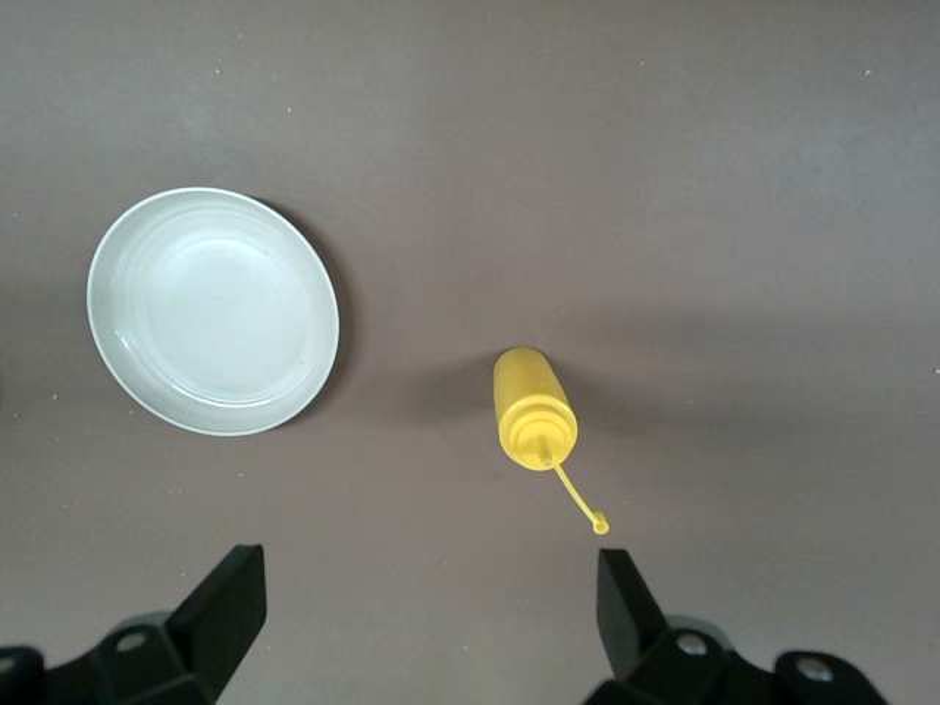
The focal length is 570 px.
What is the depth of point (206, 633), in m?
0.117
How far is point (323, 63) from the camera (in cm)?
41.9
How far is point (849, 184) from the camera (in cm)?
43.6
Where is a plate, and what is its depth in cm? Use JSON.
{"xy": [213, 315], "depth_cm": 46.2}
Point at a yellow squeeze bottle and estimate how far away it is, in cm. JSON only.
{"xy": [536, 419], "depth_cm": 33.1}
